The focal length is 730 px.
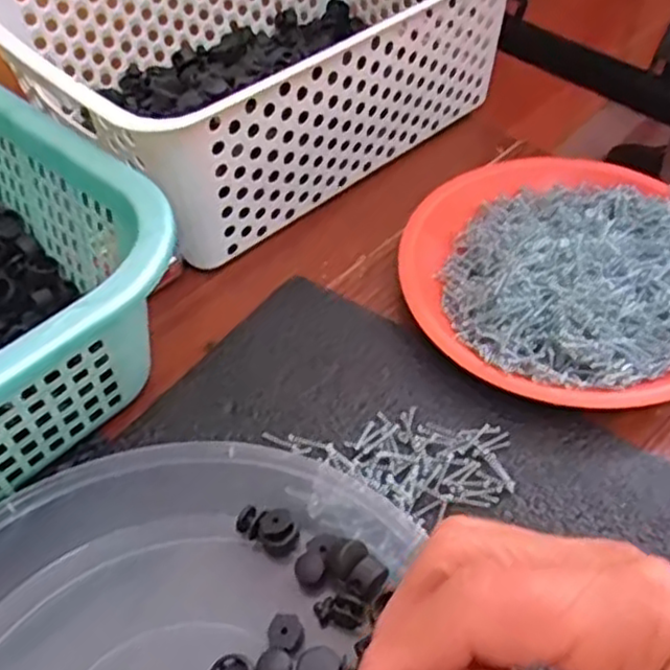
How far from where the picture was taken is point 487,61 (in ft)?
1.669

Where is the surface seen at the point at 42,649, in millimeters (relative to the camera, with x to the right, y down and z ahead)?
(-113, 122, 294)

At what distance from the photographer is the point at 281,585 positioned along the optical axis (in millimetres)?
316

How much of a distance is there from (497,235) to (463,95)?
0.141m

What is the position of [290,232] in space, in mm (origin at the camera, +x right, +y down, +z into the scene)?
(-28, -66, 482)

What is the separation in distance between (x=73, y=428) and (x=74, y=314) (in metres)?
0.077

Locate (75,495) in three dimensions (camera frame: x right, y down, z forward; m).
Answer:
(-0.107, 0.067, 0.316)

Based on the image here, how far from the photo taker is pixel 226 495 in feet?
1.082

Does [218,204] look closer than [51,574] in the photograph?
No

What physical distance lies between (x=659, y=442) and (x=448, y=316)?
12.7 cm

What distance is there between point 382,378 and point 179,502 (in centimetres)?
11.6

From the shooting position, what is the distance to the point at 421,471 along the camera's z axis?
34.0cm

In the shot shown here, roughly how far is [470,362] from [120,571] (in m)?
0.187

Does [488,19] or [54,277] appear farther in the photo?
[488,19]

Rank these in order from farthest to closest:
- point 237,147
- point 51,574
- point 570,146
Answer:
point 570,146 > point 237,147 > point 51,574

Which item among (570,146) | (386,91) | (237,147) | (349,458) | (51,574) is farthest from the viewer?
(570,146)

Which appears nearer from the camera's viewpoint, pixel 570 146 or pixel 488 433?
pixel 488 433

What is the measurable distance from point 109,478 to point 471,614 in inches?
7.80

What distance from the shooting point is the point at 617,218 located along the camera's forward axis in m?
0.423

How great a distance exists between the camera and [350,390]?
0.372 m

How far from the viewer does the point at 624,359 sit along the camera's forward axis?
0.362 m

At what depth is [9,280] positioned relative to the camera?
41.3 cm

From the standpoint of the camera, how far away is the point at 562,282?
377 mm
